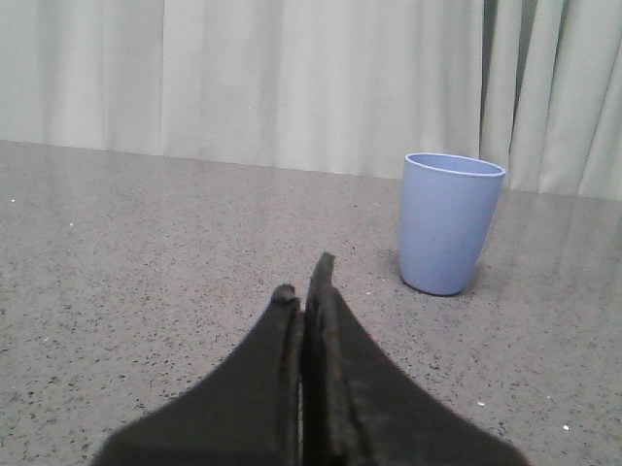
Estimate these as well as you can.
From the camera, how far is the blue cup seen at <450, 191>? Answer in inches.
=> Approximately 14.0 inches.
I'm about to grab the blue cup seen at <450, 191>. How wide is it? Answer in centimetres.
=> My estimate is 6.7 centimetres.
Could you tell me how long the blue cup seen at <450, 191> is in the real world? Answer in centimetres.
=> About 12.2 centimetres, I think.
